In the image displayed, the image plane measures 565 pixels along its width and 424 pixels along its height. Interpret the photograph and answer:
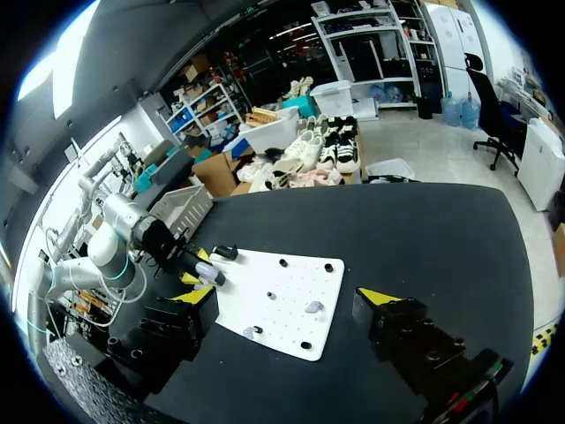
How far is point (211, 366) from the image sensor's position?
23.4cm

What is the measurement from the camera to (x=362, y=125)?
220.6cm

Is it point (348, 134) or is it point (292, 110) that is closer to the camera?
point (348, 134)

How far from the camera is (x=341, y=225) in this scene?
1.084 feet

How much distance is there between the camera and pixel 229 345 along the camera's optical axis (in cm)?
25.4

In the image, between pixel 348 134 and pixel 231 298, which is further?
pixel 348 134

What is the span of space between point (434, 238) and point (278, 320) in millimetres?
281

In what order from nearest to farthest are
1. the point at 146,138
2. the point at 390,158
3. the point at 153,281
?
the point at 153,281 → the point at 390,158 → the point at 146,138

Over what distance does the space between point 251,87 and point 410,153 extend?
10.820ft

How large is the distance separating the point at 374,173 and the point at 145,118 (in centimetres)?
543.8

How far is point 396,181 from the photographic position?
100.9 centimetres

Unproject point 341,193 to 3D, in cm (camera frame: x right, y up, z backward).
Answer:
(11.8, 6.2, -38.7)

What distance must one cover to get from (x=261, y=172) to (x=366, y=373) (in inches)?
39.68

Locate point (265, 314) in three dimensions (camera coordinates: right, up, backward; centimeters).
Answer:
(-3.3, -14.5, -26.7)

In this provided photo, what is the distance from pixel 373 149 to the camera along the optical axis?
1.741 metres

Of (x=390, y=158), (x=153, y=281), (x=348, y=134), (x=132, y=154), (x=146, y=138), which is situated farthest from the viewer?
(x=146, y=138)

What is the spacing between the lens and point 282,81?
283.2cm

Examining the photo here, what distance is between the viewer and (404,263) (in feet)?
0.767

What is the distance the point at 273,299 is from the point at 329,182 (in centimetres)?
52.1

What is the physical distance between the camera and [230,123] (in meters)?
3.353

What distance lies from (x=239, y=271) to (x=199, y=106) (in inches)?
159.52

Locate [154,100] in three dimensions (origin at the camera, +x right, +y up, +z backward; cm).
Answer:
(-368.7, 339.1, -336.3)

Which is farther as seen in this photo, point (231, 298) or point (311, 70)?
point (311, 70)
